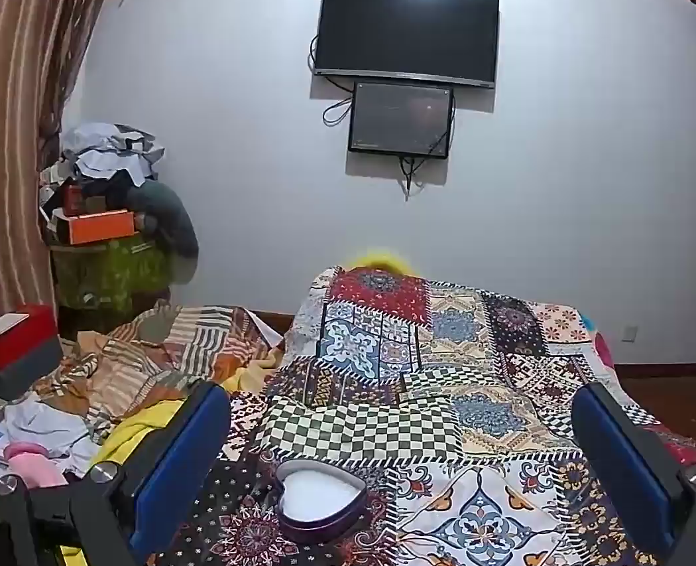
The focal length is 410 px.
### the heart-shaped box further than 20 cm from cam
Not visible? Then just say unknown.
yes

### What's the camera depth reading for pixel (679, 105)?
Around 130.7 cm.

